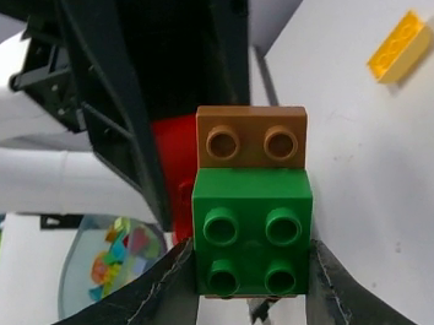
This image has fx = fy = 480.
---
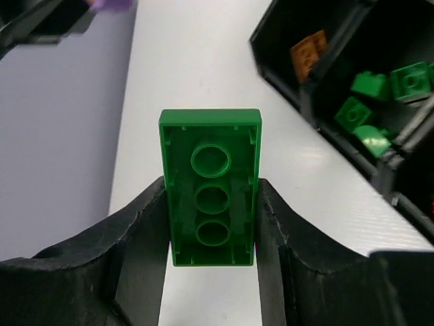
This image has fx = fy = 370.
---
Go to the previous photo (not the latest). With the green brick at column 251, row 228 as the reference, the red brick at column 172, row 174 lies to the left in the picture.
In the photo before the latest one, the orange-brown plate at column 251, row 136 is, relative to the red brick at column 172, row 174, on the right.
